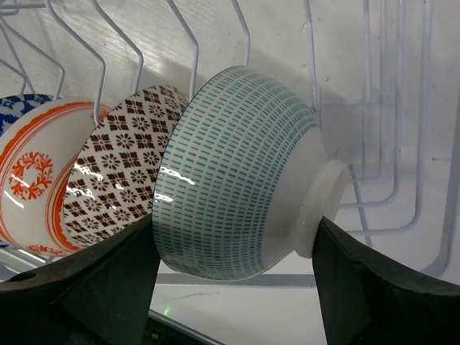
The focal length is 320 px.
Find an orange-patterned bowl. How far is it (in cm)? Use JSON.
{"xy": [27, 170], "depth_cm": 16.8}
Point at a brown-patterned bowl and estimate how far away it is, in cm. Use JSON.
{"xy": [109, 192], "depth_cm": 15.5}
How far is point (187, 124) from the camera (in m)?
0.12
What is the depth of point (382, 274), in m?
0.08
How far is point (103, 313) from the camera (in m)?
0.09
